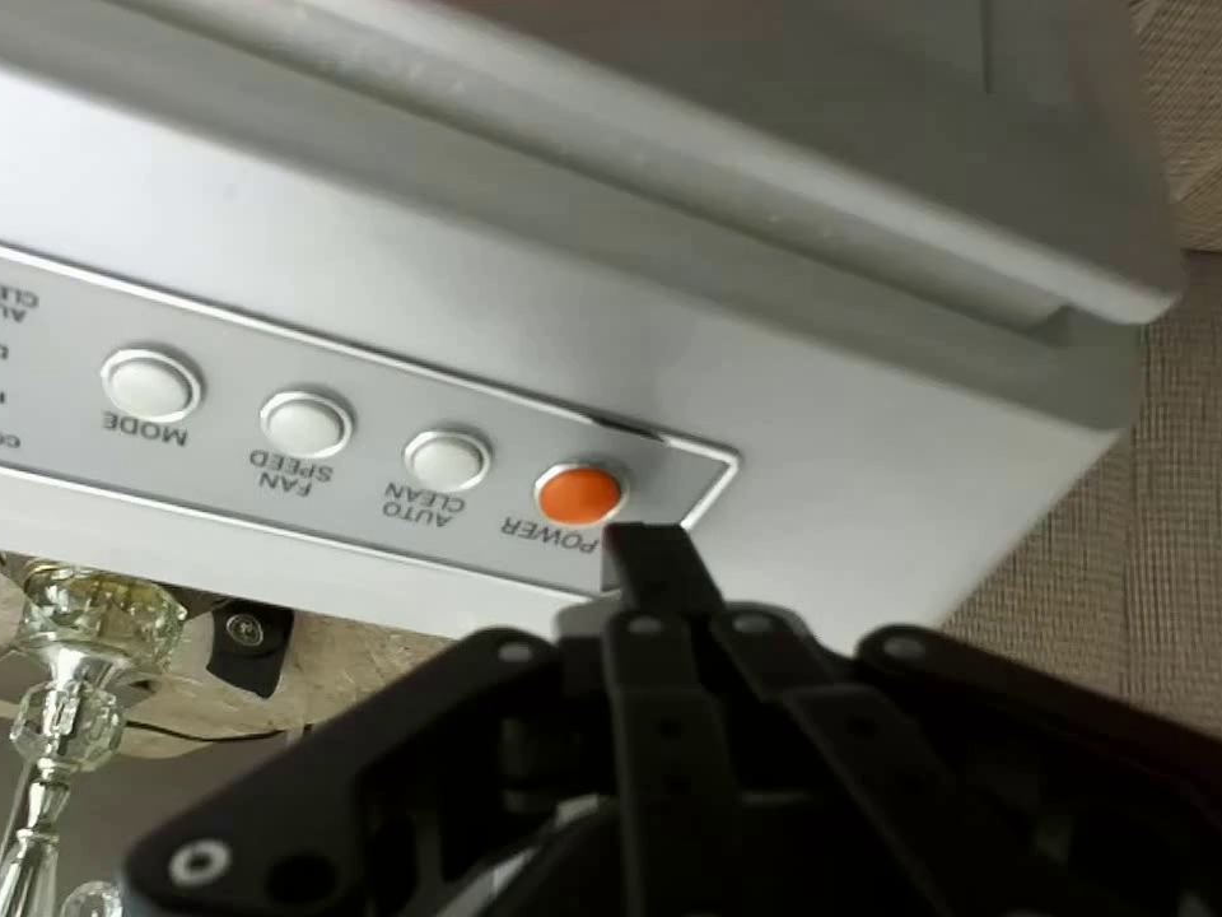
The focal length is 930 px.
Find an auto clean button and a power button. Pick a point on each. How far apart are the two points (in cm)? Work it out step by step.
Auto clean button: pixel (446, 461), depth ~ 16.7 cm
Power button: pixel (581, 494), depth ~ 17.5 cm
Offset in the image plane ~ 2.6 cm
Depth offset = 17.5 - 16.7 = 0.8 cm
Straight-line distance = sqrt(offset in the image plane**2 + depth offset**2) = sqrt(2.6**2 + 0.8**2) = 2.7 cm
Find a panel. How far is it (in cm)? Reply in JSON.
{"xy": [222, 414], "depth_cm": 15.9}
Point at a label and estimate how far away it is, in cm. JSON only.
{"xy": [541, 530], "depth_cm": 18.4}
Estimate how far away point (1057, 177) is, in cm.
15.9
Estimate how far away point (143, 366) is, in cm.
15.0
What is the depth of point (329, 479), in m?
0.171
